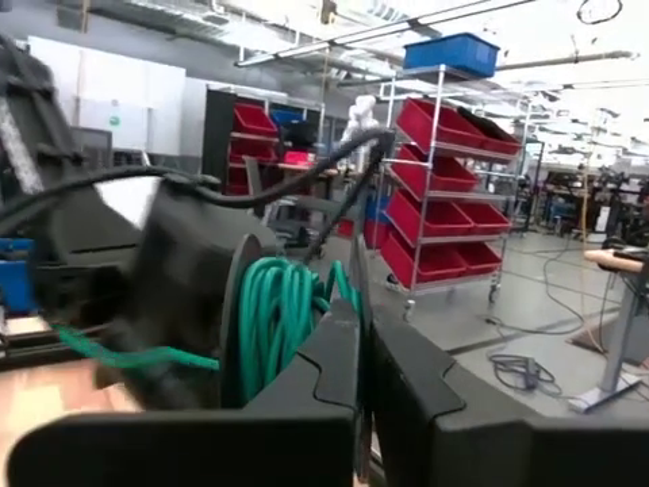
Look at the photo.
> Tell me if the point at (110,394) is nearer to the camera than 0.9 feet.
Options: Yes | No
No
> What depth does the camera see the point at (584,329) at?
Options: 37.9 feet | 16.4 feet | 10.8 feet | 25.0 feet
10.8 feet
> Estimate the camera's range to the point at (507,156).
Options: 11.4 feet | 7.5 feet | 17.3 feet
11.4 feet
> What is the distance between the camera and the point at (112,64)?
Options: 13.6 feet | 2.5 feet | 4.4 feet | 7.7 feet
13.6 feet
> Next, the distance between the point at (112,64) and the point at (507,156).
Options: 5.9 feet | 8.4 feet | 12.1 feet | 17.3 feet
12.1 feet
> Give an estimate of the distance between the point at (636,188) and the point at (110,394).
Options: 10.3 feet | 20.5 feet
20.5 feet
